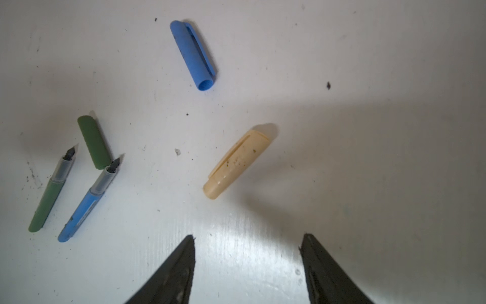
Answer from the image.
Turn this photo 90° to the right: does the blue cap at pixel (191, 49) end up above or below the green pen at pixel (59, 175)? below
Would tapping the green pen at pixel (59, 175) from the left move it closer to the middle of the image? yes
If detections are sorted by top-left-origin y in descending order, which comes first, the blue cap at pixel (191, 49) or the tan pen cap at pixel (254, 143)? the tan pen cap
